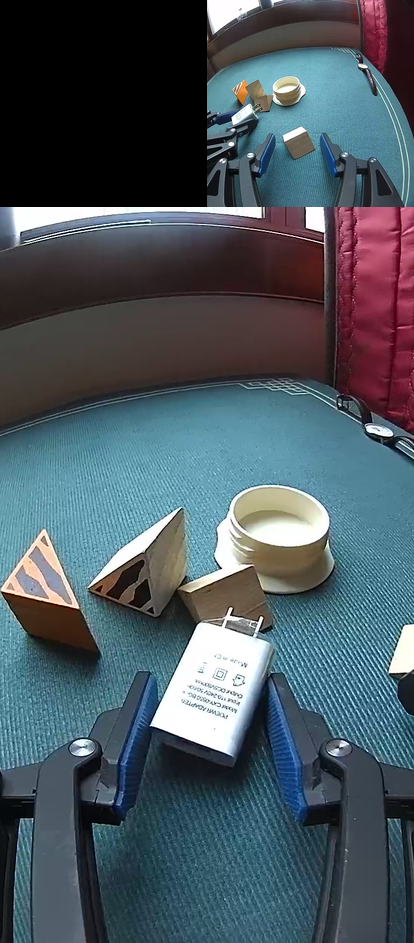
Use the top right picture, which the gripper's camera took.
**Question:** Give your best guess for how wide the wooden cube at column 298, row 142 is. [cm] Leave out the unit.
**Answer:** 2.9

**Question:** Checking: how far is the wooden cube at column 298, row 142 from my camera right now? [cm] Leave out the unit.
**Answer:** 11.0

